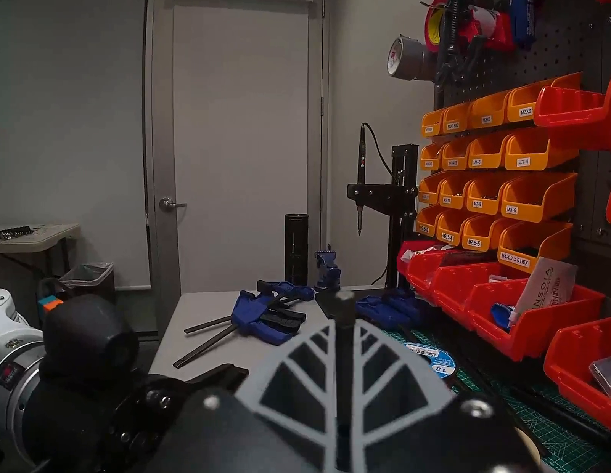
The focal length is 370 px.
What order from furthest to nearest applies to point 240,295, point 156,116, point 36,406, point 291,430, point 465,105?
point 156,116, point 240,295, point 465,105, point 36,406, point 291,430

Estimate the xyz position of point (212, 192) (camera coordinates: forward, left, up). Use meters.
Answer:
(2.390, 0.597, 0.276)

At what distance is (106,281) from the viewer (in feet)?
7.125

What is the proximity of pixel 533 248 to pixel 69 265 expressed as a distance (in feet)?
8.296

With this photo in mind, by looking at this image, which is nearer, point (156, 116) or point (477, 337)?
point (477, 337)

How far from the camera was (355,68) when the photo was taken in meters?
1.836

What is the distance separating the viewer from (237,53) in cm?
227.6

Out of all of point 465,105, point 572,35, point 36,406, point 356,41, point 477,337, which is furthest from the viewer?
point 356,41

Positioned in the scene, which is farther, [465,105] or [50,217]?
[50,217]

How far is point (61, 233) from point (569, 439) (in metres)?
2.347

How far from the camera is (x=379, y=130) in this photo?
151.3 centimetres

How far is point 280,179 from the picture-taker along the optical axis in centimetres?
245.2

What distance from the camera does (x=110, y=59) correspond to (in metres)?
2.168

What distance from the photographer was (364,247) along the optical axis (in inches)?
69.35

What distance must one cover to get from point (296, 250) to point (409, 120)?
661 millimetres

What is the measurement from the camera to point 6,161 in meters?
2.156

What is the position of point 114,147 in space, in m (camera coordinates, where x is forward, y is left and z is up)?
(2.264, 1.179, 0.540)

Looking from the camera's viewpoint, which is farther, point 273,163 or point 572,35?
point 273,163

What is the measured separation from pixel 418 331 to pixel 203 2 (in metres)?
2.368

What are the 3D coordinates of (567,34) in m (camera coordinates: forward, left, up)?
(0.491, -0.406, 0.318)

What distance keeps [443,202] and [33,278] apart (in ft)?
7.642

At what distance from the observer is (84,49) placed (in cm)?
212.9

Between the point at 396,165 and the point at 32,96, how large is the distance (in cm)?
239.1
